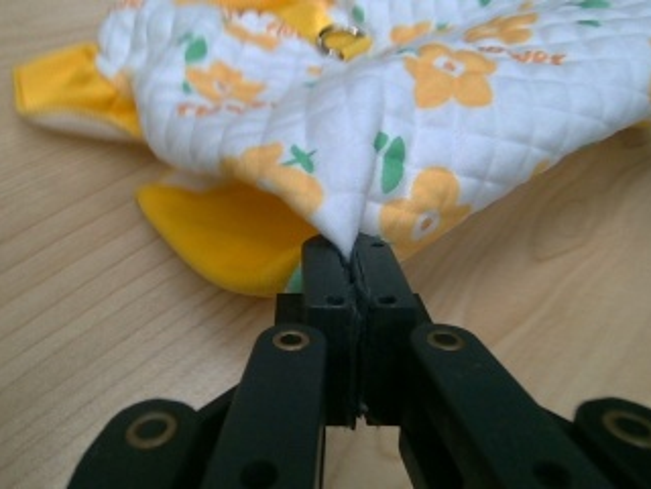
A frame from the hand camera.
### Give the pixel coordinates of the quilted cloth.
(375, 153)

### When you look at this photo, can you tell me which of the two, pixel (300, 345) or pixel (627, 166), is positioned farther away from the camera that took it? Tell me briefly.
Pixel (627, 166), I'd say.

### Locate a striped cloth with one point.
I don't see any striped cloth in this image.

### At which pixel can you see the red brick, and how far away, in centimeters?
I can't tell, because I don't see any red brick.

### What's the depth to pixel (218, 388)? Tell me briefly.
It's 13.3 centimetres away.

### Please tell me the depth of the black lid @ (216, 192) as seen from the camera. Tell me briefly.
This image doesn't seem to have a black lid in it.

